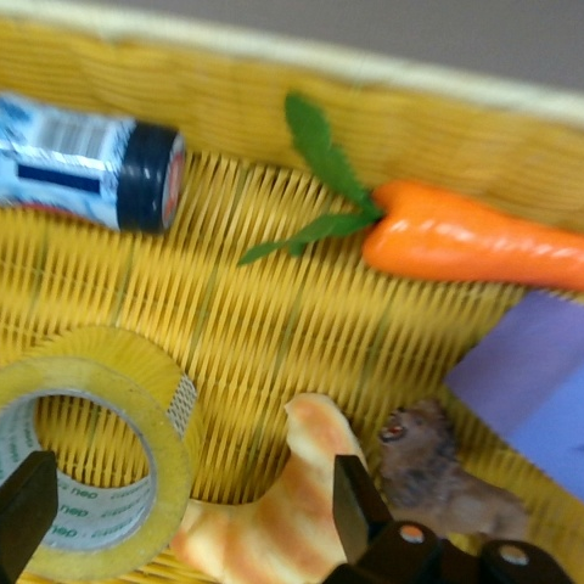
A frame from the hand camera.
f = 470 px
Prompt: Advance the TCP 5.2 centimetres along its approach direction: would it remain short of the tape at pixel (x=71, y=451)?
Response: yep

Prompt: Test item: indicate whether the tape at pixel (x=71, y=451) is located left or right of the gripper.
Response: left

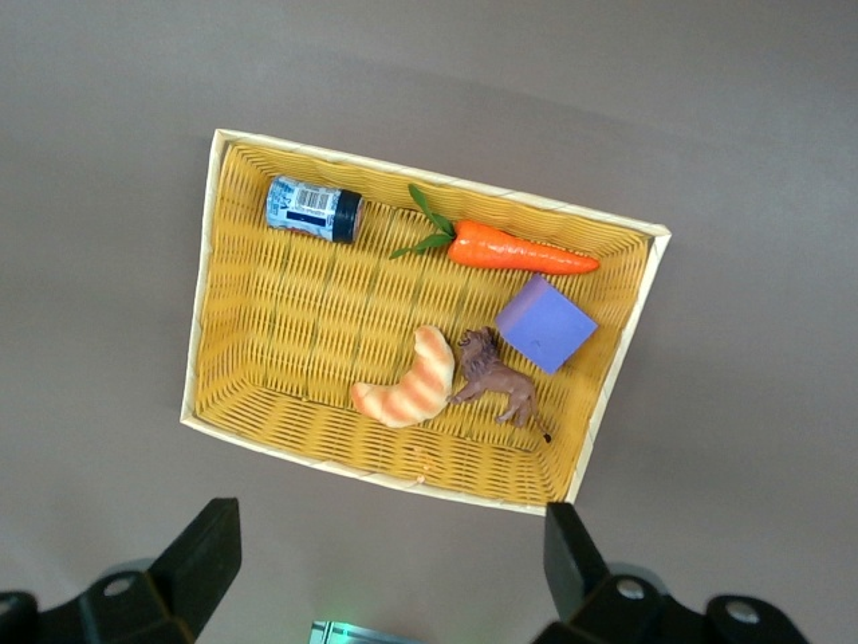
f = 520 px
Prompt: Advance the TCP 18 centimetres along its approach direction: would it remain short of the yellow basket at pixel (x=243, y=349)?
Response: yep

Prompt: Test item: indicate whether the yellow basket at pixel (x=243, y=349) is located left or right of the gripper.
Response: left

